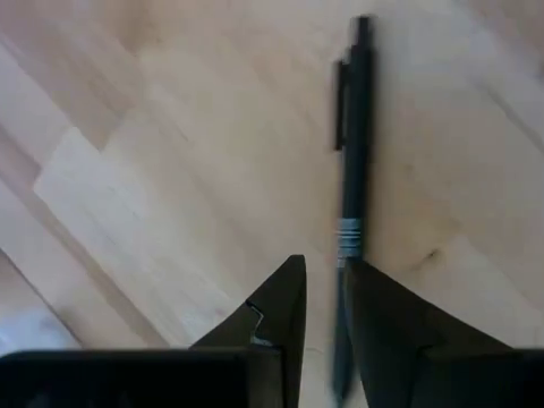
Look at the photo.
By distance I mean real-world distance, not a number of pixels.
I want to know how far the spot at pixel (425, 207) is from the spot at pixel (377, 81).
About 2.1 inches, straight-line.
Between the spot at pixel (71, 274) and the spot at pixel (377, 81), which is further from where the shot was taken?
The spot at pixel (71, 274).
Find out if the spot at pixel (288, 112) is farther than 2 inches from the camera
yes
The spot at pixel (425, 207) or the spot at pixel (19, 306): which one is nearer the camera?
The spot at pixel (425, 207) sits closer.
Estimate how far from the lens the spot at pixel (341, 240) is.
Somewhere near 5.6 inches.
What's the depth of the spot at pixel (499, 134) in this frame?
5.1 inches.
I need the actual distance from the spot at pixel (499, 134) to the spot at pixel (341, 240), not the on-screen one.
They're about 2.7 inches apart.
